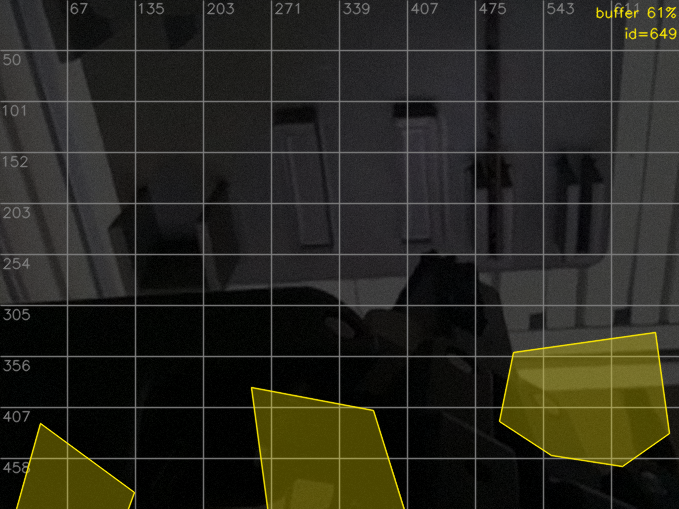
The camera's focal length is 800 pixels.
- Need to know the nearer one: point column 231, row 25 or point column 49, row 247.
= point column 231, row 25
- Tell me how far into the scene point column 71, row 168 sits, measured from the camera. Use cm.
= 35.1
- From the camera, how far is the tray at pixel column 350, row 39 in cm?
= 31.0
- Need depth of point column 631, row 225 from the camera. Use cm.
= 34.1
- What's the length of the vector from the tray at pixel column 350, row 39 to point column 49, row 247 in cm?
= 16.4
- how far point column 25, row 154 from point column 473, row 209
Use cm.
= 18.6
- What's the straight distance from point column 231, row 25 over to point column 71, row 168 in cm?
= 9.5
